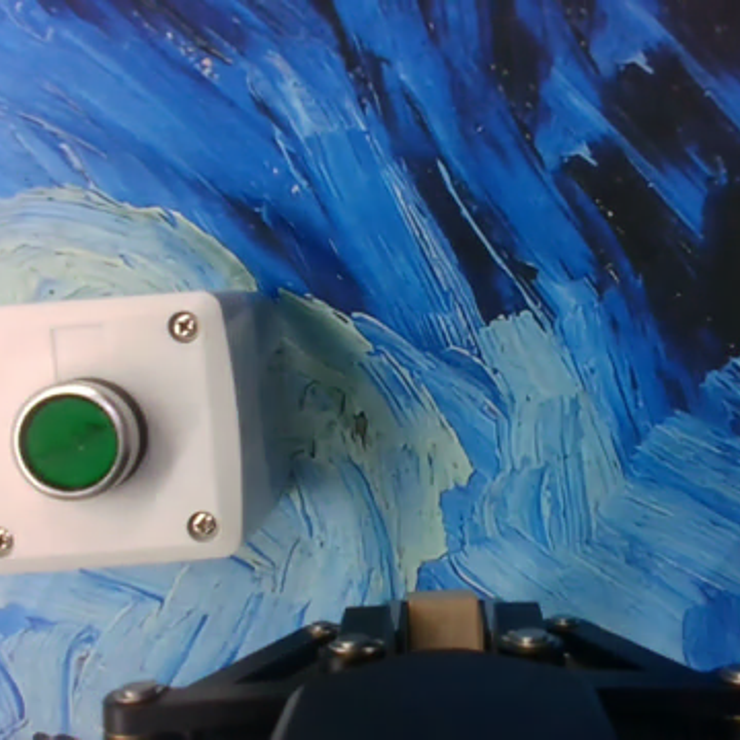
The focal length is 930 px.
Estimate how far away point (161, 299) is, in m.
0.230
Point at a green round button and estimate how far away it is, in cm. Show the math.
Position in the image: (70, 434)
Edges: (19, 442), (118, 442)
Apparent size = 118 − 19 = 99 px
Real size ≈ 2.3 cm
Distance from the camera = focal length × real size / apparent size = 930 × 2.3 / 99 = 21.6 cm
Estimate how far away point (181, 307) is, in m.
0.229
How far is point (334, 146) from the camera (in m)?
0.294
